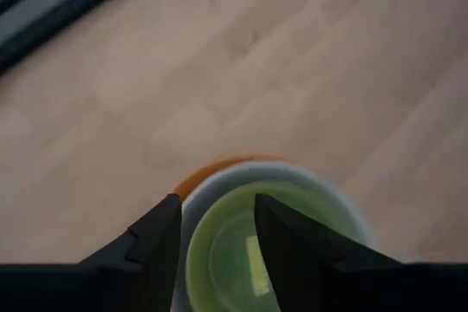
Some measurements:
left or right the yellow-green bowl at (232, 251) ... Right.
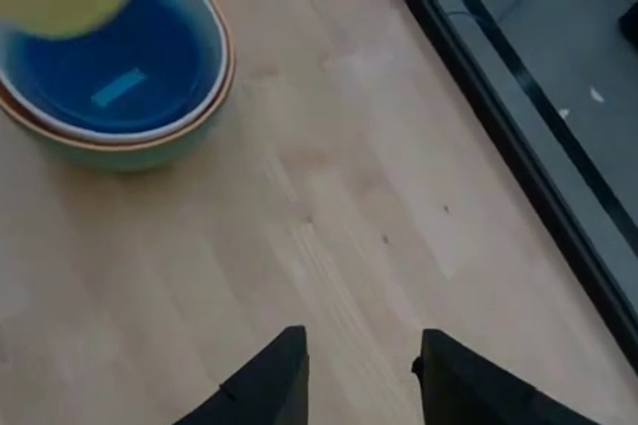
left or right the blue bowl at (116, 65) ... Left.
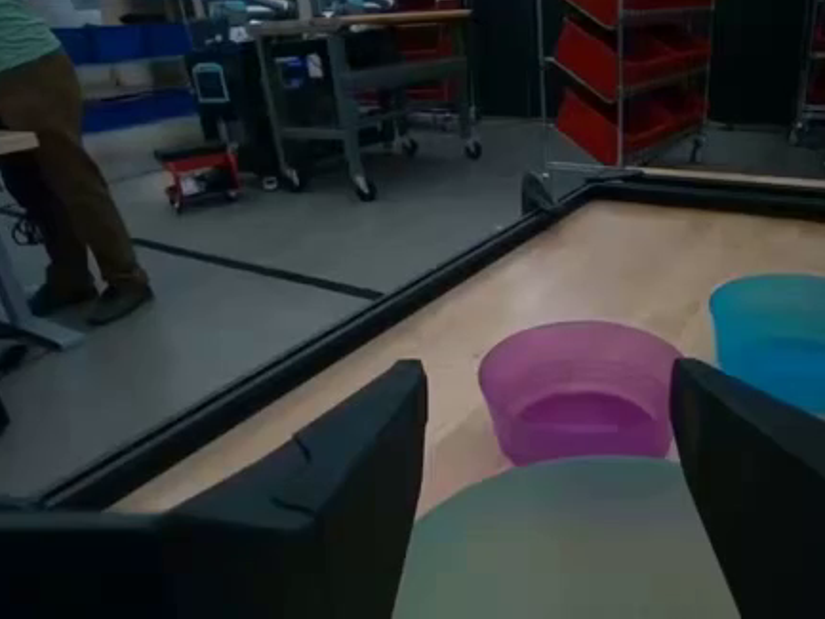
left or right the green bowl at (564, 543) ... Right.
